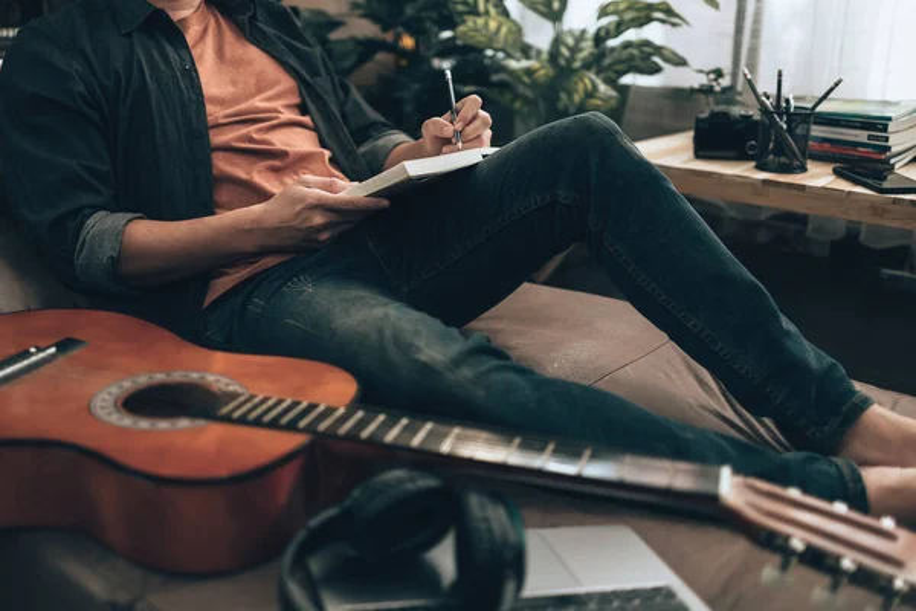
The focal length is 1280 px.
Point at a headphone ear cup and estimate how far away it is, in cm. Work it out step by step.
Pixel: (397, 515)
Edges: (344, 530), (454, 498)
Size in the image = √((454 − 344)² + (530 − 498)²) = 115 px
Real size ≈ 10.1 cm
Distance = focal length × real size ÷ size in the image = 1280 × 10.1 ÷ 115 = 112.4 cm
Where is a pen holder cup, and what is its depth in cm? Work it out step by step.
Pixel: (777, 144)
Edges: (776, 171), (791, 112)
Size in the image = √((791 − 776)² + (171 − 112)²) = 61 px
Real size ≈ 9.4 cm
Distance = focal length × real size ÷ size in the image = 1280 × 9.4 ÷ 61 = 197.2 cm
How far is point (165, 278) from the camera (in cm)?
154.2
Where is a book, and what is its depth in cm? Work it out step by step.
Pixel: (417, 173)
Edges: (344, 194), (498, 148)
Size in the image = √((498 − 344)² + (194 − 148)²) = 161 px
Real size ≈ 17.7 cm
Distance = focal length × real size ÷ size in the image = 1280 × 17.7 ÷ 161 = 140.7 cm
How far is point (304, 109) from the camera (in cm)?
175.4
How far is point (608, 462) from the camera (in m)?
1.169
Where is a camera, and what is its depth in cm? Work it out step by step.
Pixel: (725, 135)
Edges: (693, 138), (759, 130)
Size in the image = √((759 − 693)² + (138 − 130)²) = 66 px
Real size ≈ 10.5 cm
Distance = focal length × real size ÷ size in the image = 1280 × 10.5 ÷ 66 = 203.6 cm
